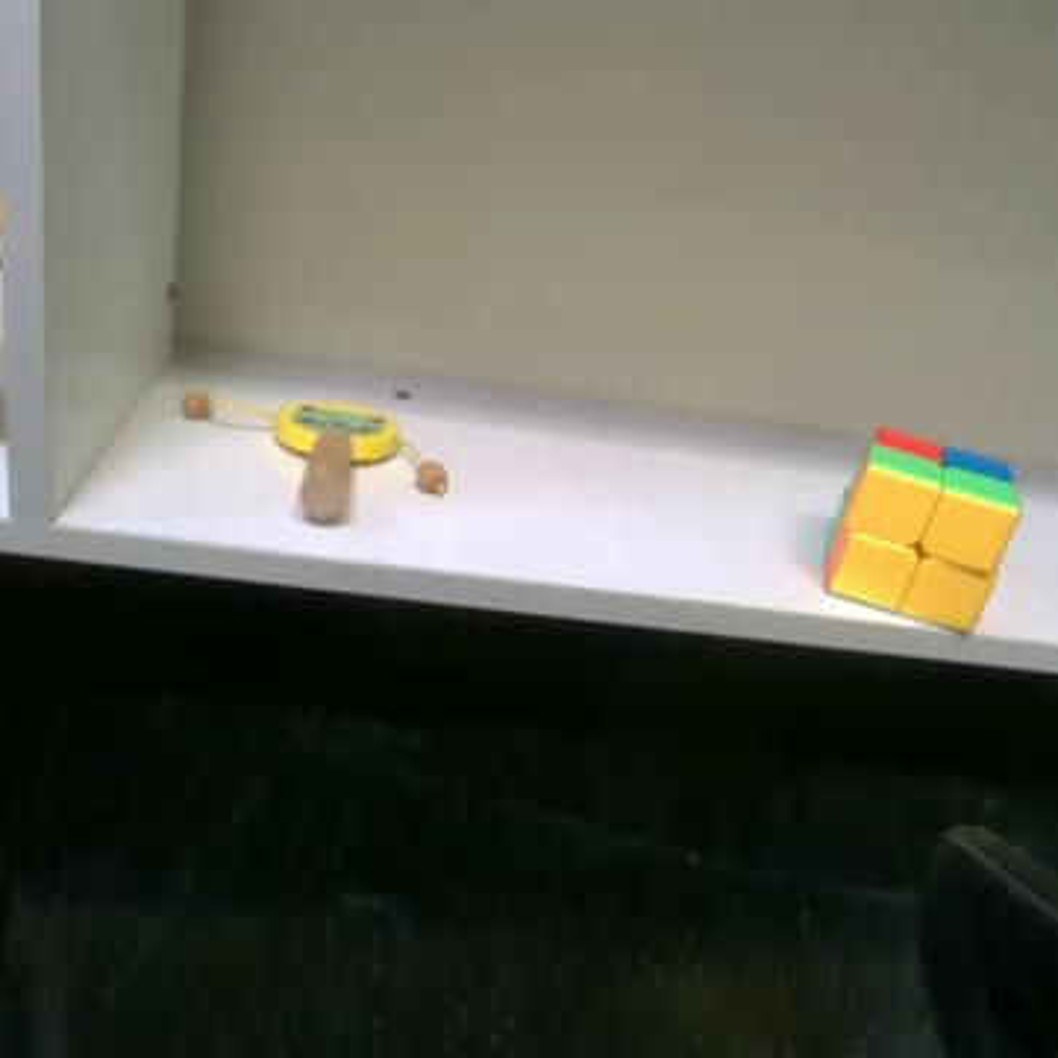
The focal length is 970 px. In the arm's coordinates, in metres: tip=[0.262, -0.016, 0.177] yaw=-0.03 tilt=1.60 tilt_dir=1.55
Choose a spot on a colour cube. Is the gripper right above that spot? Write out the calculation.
Colour cube: pixel (927, 530)
Spot straight below the gripper: below the image
Error right in the image ≈ 0.158 m
Error up in the image ≈ 0.212 m
Image right, in the arm's axes = (cos(yaw), sin(yaw)) = (cos(-0.03), sin(-0.03)) = (1.000, -0.030)
Image up, in the arm's axes = (-sin(yaw), cos(yaw)) = (0.030, 1.000)
Move = error right × image right + error up × image up = 0.158 × (1.000, -0.030) + 0.212 × (0.030, 1.000) = (0.164, 0.207) m
Target = tip + move = (0.262, -0.016) + (0.164, 0.207) = (0.426, 0.191) m
Length of the move = √(0.164² + 0.207²) = 0.264 m
Lined up (within 0.02 m)? 0.264 ≥ 0.02, so no
